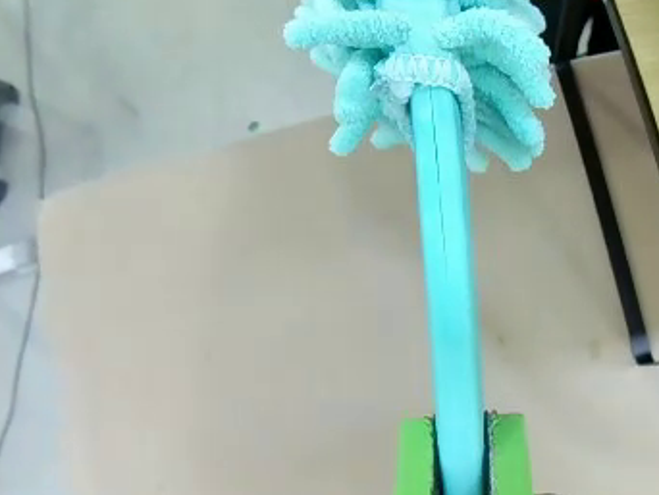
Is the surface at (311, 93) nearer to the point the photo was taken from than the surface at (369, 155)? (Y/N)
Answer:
N
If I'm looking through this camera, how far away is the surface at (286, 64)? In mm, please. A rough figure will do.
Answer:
1495
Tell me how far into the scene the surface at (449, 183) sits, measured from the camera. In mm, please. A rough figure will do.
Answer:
136
